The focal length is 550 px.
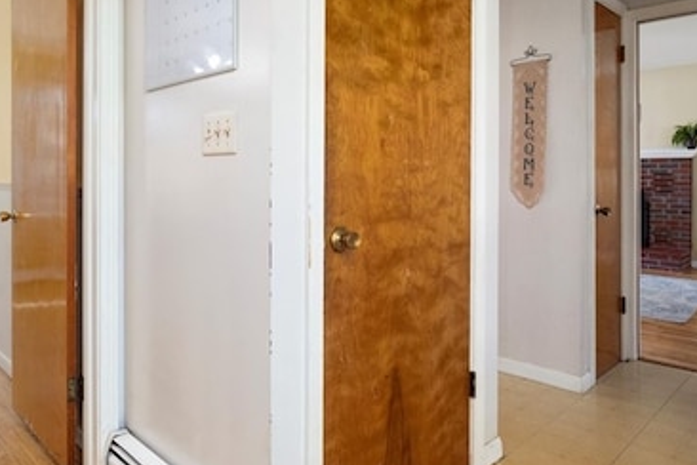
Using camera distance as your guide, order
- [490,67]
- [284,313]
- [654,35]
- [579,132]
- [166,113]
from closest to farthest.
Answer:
[284,313] → [166,113] → [490,67] → [579,132] → [654,35]

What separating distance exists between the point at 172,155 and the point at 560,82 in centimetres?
209

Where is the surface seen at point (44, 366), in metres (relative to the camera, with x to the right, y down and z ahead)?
(-1.16, 0.51, 2.05)

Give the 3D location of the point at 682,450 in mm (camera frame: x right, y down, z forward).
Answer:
(1293, 838, 2313)

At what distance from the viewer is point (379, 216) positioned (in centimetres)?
159

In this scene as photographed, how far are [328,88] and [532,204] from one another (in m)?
1.86

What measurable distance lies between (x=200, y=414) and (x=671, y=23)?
518 cm

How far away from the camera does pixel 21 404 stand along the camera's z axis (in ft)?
7.53

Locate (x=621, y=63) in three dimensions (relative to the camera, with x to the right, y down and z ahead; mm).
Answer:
(1569, -984, 3205)

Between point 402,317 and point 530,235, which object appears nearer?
point 402,317

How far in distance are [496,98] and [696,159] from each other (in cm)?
581

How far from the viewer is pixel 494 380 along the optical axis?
2150 millimetres

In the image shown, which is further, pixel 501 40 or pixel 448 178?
pixel 501 40

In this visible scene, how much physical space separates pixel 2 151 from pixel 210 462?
220 centimetres

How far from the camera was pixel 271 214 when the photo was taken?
1.29m

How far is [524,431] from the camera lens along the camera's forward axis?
7.96ft

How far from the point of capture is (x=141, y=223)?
1.72 m

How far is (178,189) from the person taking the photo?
1.55 meters

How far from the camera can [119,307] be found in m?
1.83

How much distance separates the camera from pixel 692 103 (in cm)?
671

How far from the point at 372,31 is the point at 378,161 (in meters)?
0.37

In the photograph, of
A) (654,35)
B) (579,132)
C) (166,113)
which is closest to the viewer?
(166,113)

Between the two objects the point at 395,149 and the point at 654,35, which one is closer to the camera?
the point at 395,149
